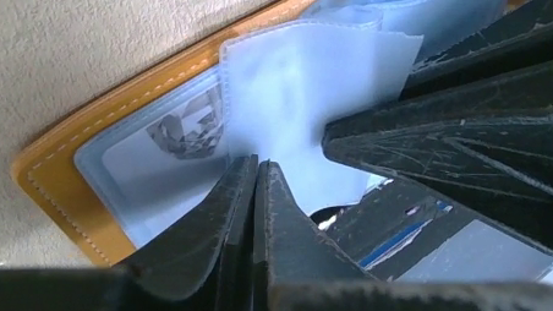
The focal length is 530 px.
<question>Looking from the camera, where would a wedge on the grey printed card near [181, 134] stop it from drifting sideways into the tan wallet near [66, 180], left or right?
[A] left
[B] right</question>
<answer>[A]</answer>
<question>If this photo were rotated a quarter turn anticlockwise, which part would the grey printed card near [181, 134] end up in, top or bottom?
[A] top
[B] bottom</question>
<answer>[B]</answer>
<question>To centre the tan wallet near [66, 180] in a zoomed-in view, which direction should the view window pan, right or left?
[A] right
[B] left</question>
<answer>[B]</answer>
